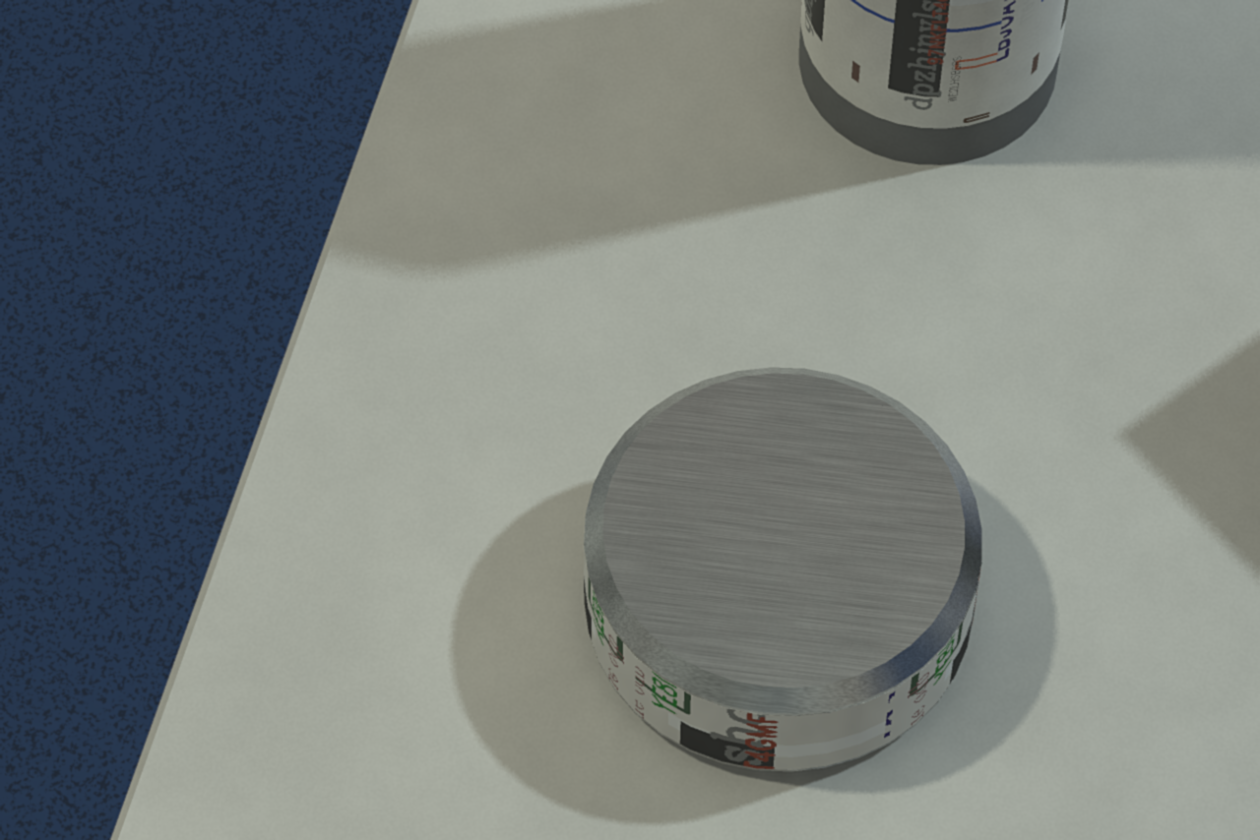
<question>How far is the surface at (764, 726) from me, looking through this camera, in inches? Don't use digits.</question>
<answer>Thirty-five inches</answer>
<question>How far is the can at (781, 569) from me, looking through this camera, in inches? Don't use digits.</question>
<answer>Thirty-five inches</answer>
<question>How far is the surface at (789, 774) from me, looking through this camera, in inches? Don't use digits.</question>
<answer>Thirty-five inches</answer>
